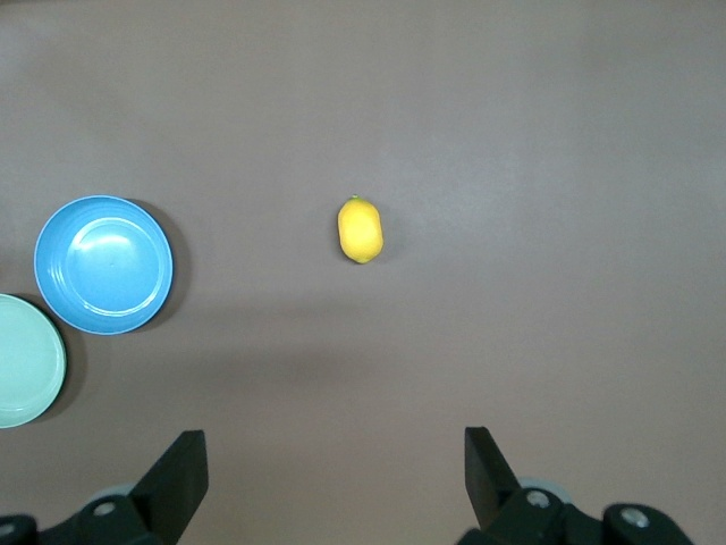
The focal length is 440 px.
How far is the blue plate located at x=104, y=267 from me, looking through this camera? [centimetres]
Approx. 64 centimetres.
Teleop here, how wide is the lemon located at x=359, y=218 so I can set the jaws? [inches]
Approx. 2 inches.
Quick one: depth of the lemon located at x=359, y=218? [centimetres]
Approx. 57 centimetres.
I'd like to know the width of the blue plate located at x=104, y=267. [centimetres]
Approx. 20 centimetres.
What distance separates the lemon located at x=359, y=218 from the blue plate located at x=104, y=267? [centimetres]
Approx. 38 centimetres.
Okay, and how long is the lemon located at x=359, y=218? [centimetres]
Approx. 9 centimetres.
